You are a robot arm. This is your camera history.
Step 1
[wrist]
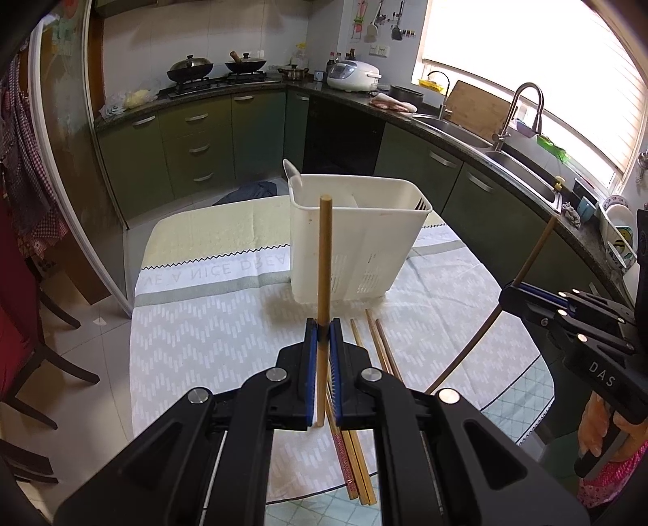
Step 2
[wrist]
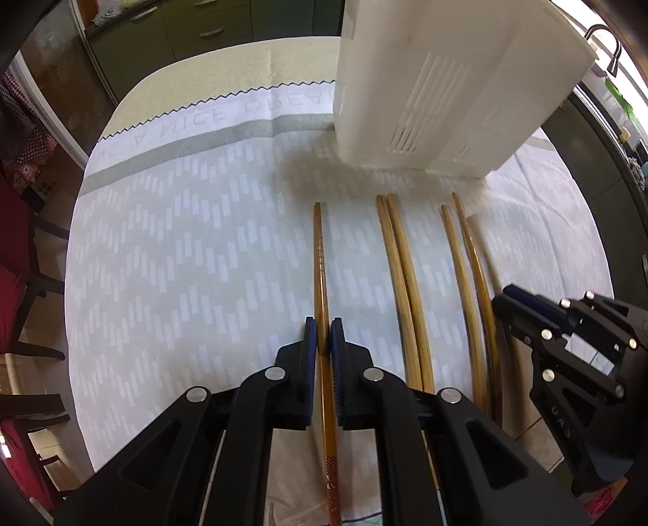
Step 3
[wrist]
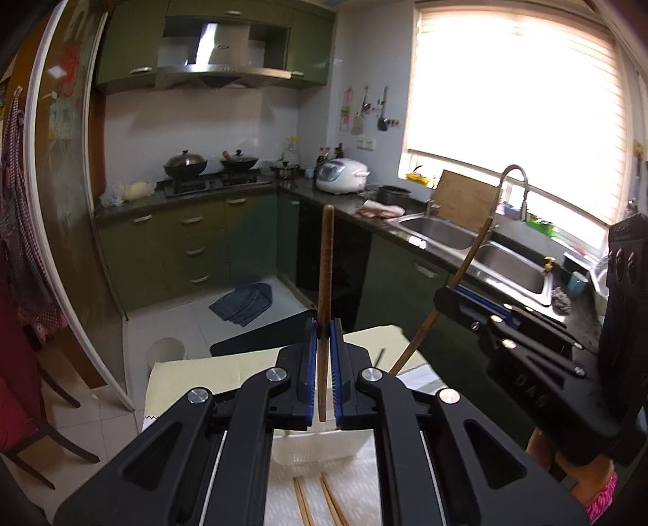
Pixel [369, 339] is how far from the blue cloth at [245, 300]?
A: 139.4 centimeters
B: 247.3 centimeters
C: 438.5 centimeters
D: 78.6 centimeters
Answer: A
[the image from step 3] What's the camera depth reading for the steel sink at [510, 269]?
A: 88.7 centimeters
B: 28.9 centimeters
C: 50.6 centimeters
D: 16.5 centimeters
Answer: A
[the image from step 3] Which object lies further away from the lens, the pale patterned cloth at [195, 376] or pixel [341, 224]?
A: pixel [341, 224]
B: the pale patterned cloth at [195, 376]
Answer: A
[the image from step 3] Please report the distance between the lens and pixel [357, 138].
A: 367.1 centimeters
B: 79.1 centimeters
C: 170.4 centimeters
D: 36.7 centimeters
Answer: C
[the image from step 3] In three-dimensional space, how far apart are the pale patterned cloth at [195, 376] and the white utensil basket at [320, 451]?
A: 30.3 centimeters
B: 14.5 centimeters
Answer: A
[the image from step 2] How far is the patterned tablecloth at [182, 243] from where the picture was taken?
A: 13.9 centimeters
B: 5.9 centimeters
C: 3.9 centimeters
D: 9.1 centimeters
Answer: A
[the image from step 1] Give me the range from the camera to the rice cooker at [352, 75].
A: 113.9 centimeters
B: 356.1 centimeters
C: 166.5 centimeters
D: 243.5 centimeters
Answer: A
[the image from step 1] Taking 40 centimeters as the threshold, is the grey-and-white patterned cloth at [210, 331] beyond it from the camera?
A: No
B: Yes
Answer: A
